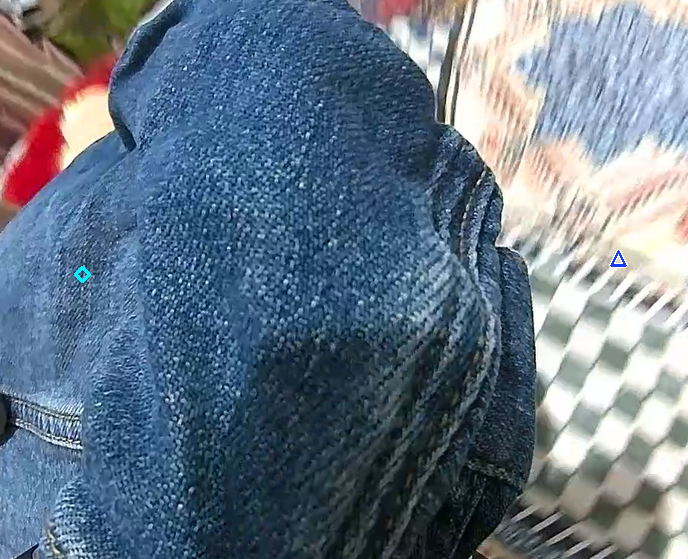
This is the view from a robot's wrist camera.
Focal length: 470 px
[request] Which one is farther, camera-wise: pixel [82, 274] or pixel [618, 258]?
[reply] pixel [618, 258]
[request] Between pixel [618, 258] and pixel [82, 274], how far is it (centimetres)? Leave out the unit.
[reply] 21.6
